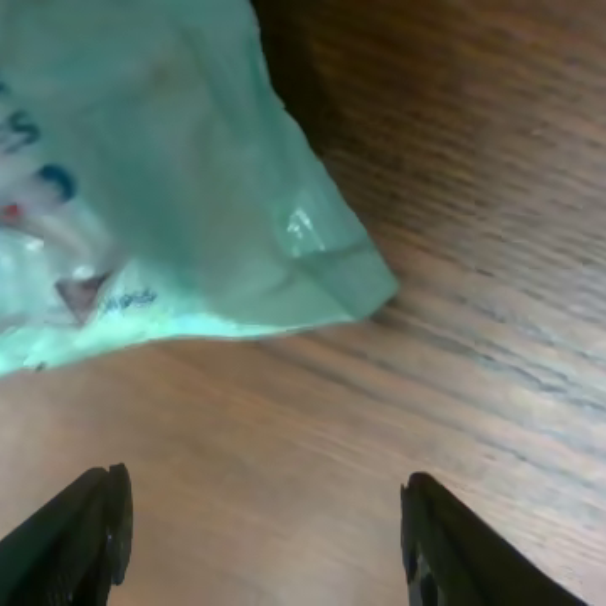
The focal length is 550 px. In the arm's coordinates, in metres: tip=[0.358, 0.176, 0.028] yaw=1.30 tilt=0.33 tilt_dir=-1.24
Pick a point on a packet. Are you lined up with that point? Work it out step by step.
Packet: at (56, 186)
Going straight down, the gripper lands at: (294, 377)
Gap right in the picture ≈ -0.021 m
Gap up in the picture ≈ 0.058 m
Picture right, in the arm's axes = (cos(yaw), sin(yaw)) = (cos(1.30), sin(1.30)) = (0.267, 0.964)
Picture up, in the arm's axes = (-sin(yaw), cos(yaw)) = (-0.964, 0.267)
Move = gap right × picture right + gap up × picture up = -0.021 × (0.267, 0.964) + 0.058 × (-0.964, 0.267) = (-0.062, -0.005) m
Goal = tip + move = (0.358, 0.176) + (-0.062, -0.005) = (0.296, 0.171) m
Length of the move = √((-0.062)² + (-0.005)²) = 0.062 m
Lined up (within 0.02 m)? 0.062 ≥ 0.02, so no
